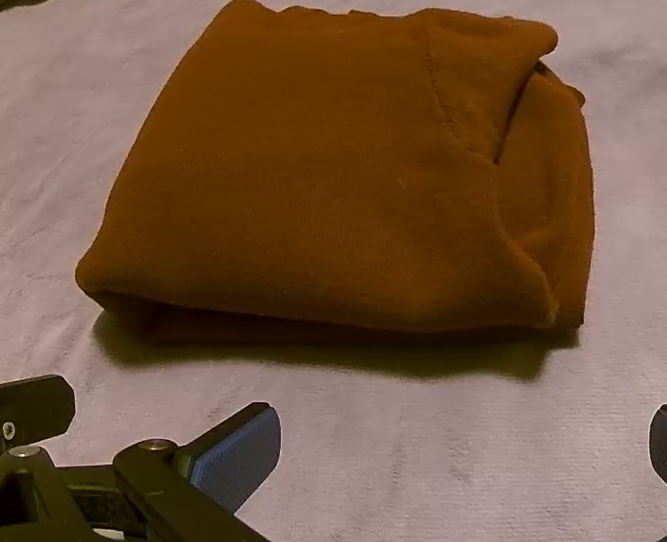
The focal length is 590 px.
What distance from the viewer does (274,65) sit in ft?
1.018

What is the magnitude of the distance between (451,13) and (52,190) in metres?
0.283

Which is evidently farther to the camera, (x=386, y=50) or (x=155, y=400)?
(x=386, y=50)

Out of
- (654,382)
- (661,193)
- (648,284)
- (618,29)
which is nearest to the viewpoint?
(654,382)

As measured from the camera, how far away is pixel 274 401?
0.808ft

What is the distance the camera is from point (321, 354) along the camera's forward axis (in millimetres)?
255

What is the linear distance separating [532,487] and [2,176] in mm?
414

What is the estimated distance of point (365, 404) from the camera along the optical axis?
0.237 meters

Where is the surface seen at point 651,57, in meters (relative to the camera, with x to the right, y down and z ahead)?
(0.216, -0.152, 0.355)

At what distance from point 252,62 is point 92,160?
0.149 meters

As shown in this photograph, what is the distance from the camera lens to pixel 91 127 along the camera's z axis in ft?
1.367

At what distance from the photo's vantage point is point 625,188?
285 millimetres

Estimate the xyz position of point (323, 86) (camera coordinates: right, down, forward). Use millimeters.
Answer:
(-7, -92, 290)

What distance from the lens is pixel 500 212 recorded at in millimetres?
217

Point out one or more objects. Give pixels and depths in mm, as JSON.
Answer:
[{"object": "garment", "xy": [352, 185], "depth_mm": 250}]

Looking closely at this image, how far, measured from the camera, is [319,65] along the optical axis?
304mm

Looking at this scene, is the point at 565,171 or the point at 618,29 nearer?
the point at 565,171

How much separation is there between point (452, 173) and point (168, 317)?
0.467 ft
